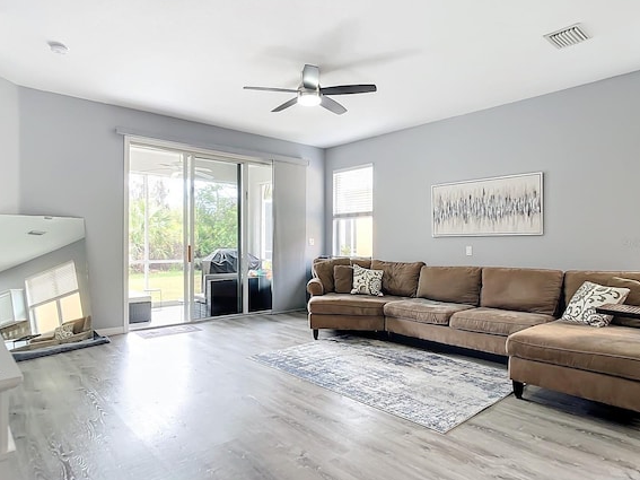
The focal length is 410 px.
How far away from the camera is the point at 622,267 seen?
13.2ft

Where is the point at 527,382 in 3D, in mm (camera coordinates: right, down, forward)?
(1484, 1019, 2957)

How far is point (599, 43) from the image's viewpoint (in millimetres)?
3380

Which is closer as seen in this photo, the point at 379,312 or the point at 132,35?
the point at 132,35

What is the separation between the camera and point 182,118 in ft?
17.5

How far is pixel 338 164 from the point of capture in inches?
273

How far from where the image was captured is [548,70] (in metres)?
3.90

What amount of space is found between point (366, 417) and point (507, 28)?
3.00 metres

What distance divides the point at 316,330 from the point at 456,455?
275cm

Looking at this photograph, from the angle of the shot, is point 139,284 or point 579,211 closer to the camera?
point 579,211

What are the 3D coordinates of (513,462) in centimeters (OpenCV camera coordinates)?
(101, 117, 216)

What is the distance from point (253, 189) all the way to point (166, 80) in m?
2.38

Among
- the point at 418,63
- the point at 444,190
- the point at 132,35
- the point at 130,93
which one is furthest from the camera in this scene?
the point at 444,190

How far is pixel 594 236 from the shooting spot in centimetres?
420

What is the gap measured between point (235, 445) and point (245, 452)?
0.33 feet

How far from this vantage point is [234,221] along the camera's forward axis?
5.97 m

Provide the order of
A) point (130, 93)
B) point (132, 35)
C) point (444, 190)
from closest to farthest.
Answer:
1. point (132, 35)
2. point (130, 93)
3. point (444, 190)

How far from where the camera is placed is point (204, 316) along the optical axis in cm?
572

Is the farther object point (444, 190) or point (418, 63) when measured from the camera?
point (444, 190)

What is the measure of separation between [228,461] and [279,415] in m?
0.61

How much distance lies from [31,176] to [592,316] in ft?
18.2

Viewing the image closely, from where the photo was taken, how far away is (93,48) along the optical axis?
334 centimetres

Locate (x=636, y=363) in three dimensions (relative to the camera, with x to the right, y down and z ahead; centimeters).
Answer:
(190, 74, 251)
